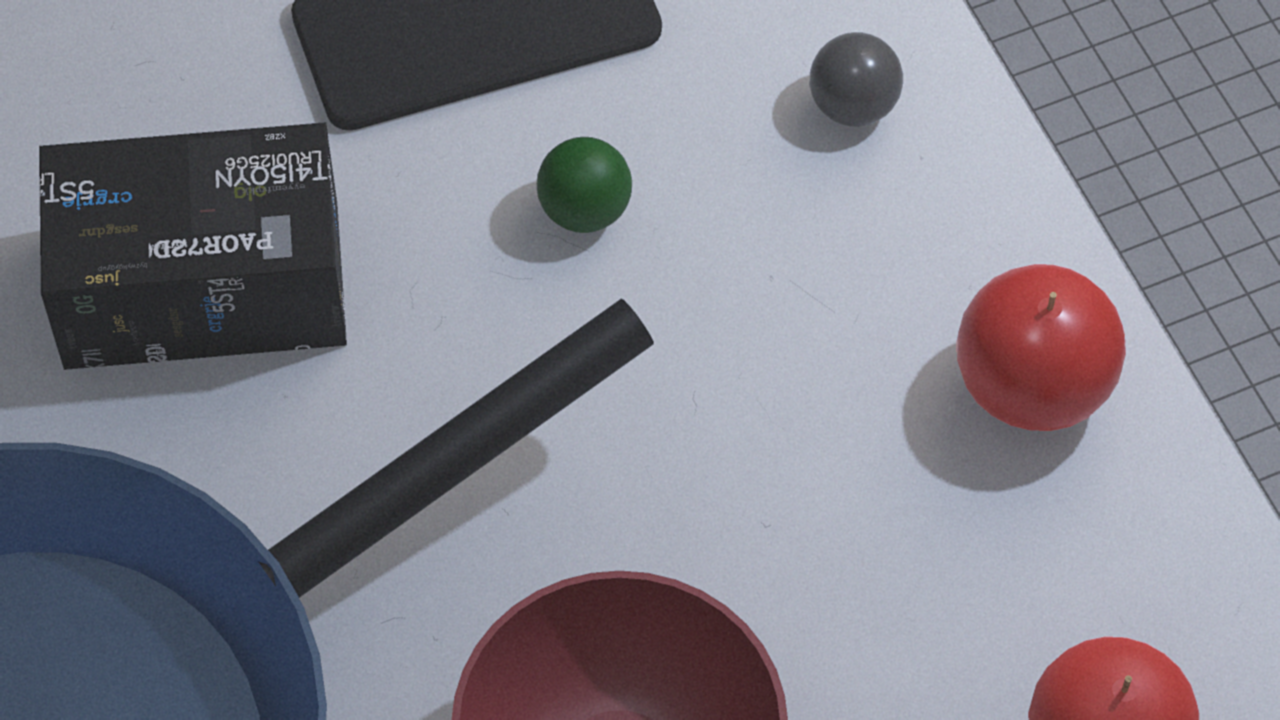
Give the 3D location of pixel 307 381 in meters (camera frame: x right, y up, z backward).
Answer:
(-0.135, -0.009, -1.288)

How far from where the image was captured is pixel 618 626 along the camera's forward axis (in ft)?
3.970

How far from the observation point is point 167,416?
128.0 centimetres

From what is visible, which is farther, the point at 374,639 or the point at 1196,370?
the point at 1196,370

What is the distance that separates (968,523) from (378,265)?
0.267 m

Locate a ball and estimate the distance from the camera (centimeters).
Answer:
(856, 79), 132.0 centimeters

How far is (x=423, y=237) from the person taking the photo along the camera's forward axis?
1323mm

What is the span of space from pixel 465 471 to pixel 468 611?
2.43 inches

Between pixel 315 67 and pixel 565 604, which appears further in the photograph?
pixel 315 67

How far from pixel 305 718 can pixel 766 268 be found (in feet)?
0.927

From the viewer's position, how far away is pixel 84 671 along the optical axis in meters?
1.219

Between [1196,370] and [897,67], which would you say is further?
[1196,370]

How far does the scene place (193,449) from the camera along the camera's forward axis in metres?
1.272

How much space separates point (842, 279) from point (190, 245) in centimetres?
26.9

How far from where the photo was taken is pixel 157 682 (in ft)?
3.994

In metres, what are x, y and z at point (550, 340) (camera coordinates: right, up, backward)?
(-0.037, 0.008, -1.298)

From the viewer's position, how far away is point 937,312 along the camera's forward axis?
1.306 m

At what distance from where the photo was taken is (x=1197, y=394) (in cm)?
128.8
